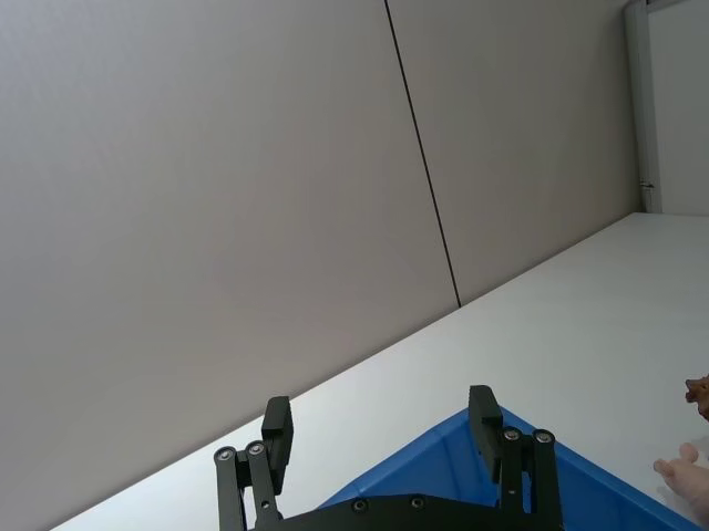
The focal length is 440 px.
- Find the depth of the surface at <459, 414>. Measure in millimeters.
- 338 mm
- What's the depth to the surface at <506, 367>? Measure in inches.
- 19.3 in
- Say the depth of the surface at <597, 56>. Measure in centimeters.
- 71.8 cm
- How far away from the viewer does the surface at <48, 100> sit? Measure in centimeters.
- 39.7 cm
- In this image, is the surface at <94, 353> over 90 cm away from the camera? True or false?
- False
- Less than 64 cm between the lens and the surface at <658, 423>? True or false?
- True
